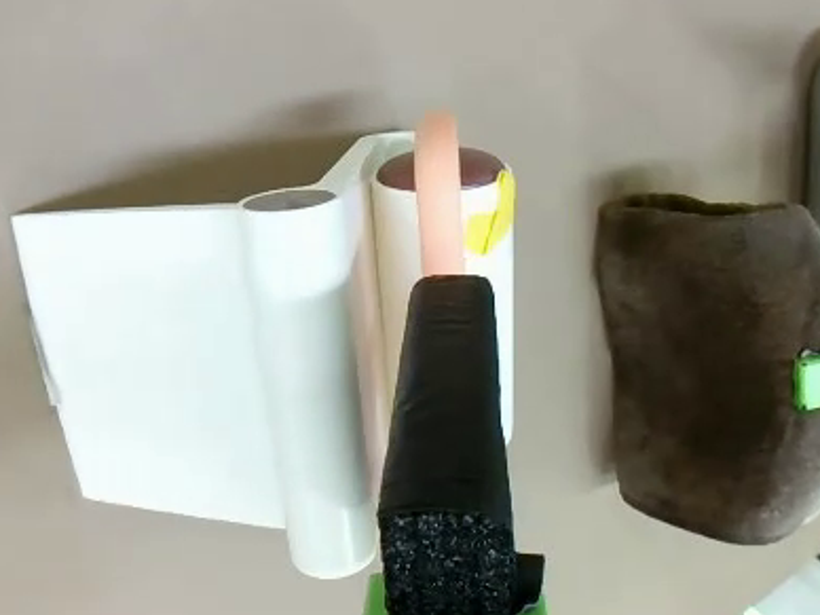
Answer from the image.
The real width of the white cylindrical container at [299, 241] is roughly 2.4 cm.
